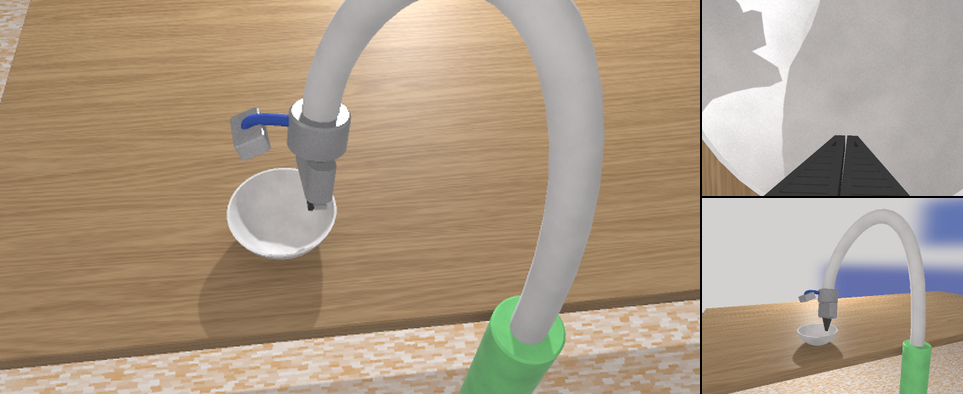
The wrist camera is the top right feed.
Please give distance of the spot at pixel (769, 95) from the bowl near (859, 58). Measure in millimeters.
51
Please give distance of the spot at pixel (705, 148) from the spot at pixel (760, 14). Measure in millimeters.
106
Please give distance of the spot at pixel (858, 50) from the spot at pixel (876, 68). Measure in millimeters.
13
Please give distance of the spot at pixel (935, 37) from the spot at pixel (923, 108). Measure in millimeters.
34
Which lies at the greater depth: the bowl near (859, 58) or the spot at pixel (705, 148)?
spot at pixel (705, 148)
